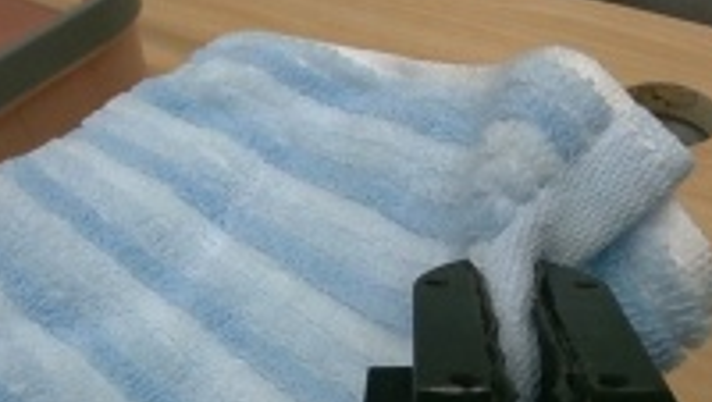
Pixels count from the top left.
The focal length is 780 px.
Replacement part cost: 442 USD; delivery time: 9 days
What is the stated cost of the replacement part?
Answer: The stated cost of the replacement part is 442 USD.
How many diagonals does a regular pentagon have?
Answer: A regular pentagon has five diagonals.
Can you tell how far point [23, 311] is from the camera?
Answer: 14.8 centimetres
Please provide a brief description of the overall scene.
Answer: A striped, fluffy cloth lies across a wooden-looking surface, and a dark two-fingered gripper is pinching part of it near the lower right. Part of a reddish-brown object with a greyish rim is visible in the upper left corner. A round, partly hidden object can be seen behind the cloth on the right.
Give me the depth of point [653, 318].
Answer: 10.2 centimetres
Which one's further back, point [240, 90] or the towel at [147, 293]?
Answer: point [240, 90]
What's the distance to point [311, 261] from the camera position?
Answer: 15.6 centimetres
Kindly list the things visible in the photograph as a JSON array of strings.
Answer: ["striped towel", "gripper jaws", "wooden-looking surface", "reddish-brown object with a greyish rim", "partly hidden round object"]
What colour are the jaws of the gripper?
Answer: The jaws of the gripper are black.
